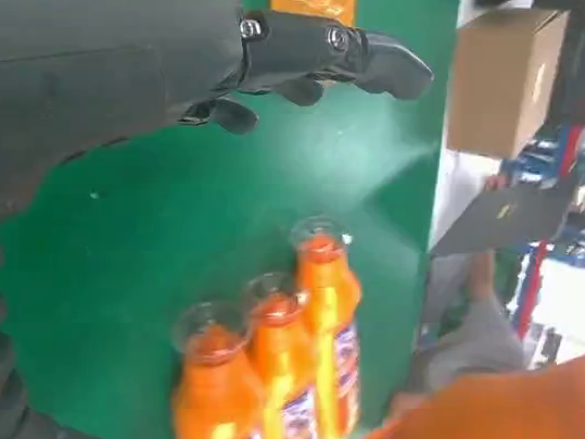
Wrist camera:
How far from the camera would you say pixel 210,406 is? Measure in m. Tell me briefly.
About 0.350 metres from the camera.
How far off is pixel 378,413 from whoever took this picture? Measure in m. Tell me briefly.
Estimated at 0.854 metres.
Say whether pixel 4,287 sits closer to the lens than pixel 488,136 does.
yes
